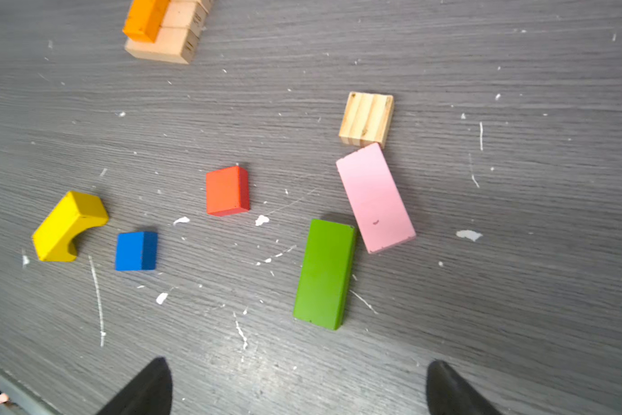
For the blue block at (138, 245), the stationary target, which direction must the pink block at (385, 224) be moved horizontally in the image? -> Left.
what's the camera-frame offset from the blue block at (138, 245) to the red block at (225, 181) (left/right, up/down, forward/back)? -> Right: 7.5 cm, up: 4.7 cm and back: 2.0 cm.
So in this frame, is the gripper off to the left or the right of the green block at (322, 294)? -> Left.
